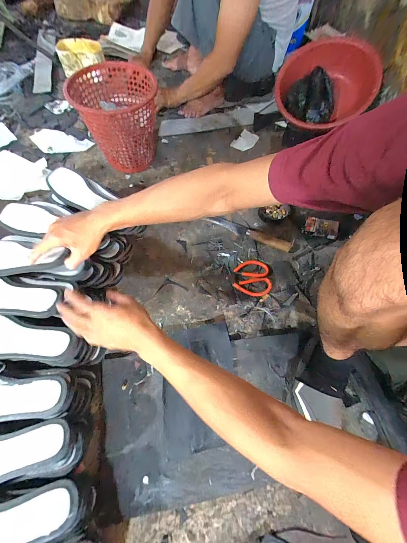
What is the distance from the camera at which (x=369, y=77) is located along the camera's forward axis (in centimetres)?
82.0

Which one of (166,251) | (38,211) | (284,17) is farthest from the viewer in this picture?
(284,17)

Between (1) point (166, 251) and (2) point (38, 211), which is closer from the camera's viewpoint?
(2) point (38, 211)

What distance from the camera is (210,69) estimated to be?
0.83m

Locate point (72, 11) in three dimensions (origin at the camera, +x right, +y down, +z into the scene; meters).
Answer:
(-0.847, -1.685, 1.494)

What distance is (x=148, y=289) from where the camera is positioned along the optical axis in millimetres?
644

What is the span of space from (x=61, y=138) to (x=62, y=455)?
3.383ft

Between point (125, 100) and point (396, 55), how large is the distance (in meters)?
0.91

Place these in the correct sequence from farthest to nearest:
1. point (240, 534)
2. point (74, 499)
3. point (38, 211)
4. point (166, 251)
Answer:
point (166, 251) → point (38, 211) → point (240, 534) → point (74, 499)

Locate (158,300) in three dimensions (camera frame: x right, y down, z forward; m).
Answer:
(-0.125, 0.081, 0.635)

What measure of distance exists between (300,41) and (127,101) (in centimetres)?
89.1

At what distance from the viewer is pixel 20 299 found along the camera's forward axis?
444mm

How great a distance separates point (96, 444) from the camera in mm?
481

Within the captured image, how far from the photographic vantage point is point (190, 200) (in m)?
0.38

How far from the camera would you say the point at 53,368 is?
473mm

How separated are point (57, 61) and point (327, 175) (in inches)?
63.17

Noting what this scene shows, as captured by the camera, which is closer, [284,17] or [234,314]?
[234,314]

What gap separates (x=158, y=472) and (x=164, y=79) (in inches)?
60.55

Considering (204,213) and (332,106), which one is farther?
(332,106)

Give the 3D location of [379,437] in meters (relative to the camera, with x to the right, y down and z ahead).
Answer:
(0.378, 0.357, 0.497)

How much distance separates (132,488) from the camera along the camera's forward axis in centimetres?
45.1

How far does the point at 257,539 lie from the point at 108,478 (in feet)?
1.00

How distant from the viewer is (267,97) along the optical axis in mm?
1047
